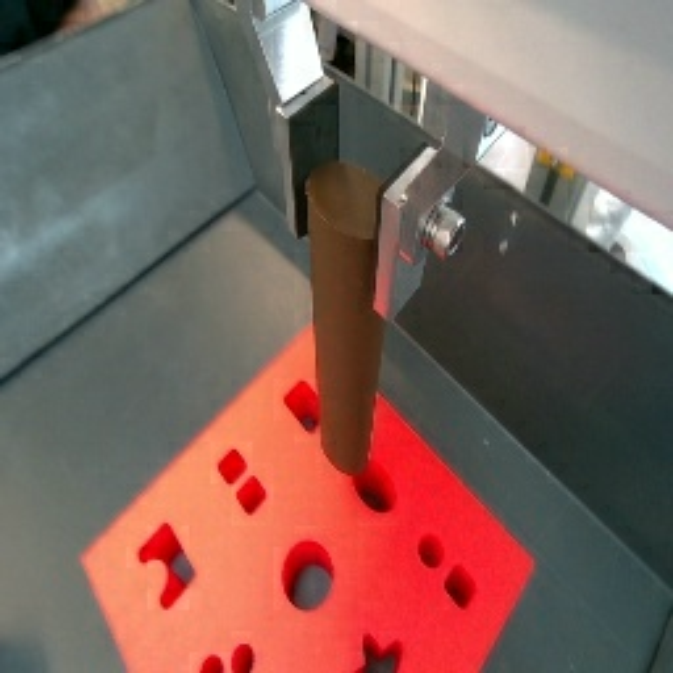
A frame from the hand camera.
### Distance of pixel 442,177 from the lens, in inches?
4.6 in.

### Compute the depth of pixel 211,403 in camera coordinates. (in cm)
40.8 cm.

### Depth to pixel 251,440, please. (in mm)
333 mm.

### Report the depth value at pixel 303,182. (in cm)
14.5 cm.

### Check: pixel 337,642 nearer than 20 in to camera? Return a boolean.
True

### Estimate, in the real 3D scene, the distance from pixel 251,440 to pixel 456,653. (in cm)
18.5 cm.

